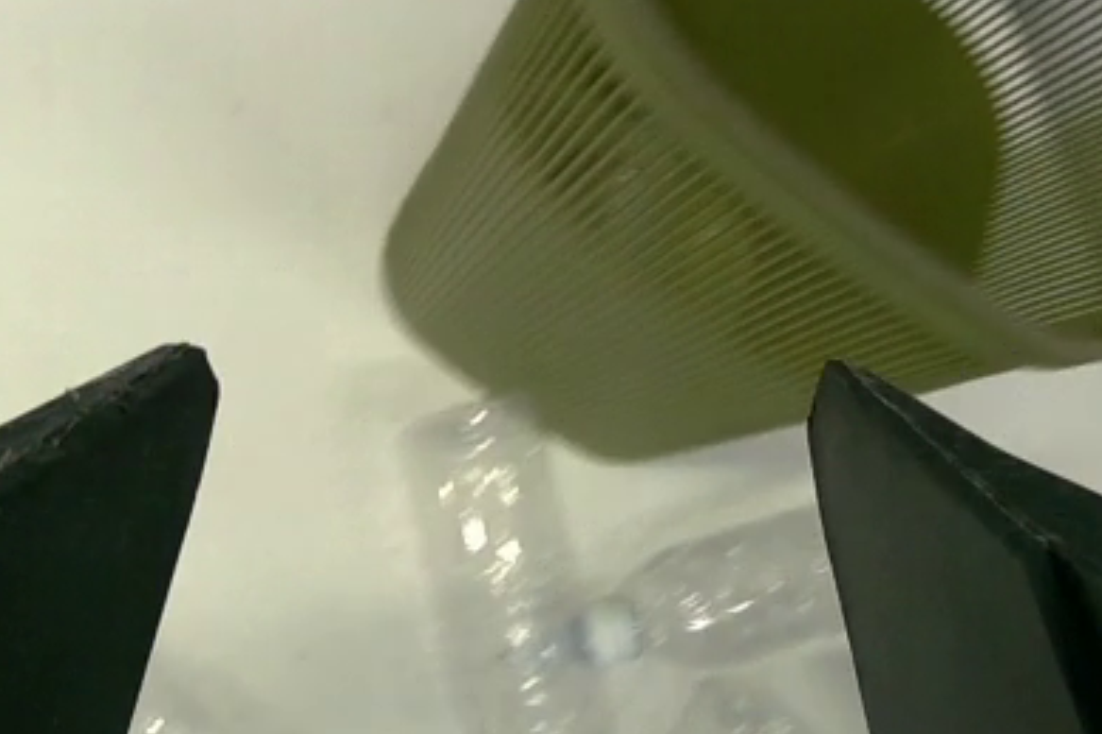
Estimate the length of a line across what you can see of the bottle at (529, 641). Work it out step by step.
True size ≈ 6.5 cm
Opposite edges: (448, 659), (575, 631)
Size in the image = sqrt((575 - 448)^2 + (659 - 631)^2) = 130 px
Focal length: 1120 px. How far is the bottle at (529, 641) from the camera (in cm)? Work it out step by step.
Distance from the camera = focal length * true size / size in the image = 1120 * 6.5 / 130 = 56.0 cm
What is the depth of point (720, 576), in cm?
59.7
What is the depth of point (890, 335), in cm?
35.5
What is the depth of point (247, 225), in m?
0.56
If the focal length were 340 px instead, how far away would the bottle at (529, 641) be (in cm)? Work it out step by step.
Distance from the camera = focal length * true size / size in the image = 340 * 6.5 / 130 = 17.0 cm
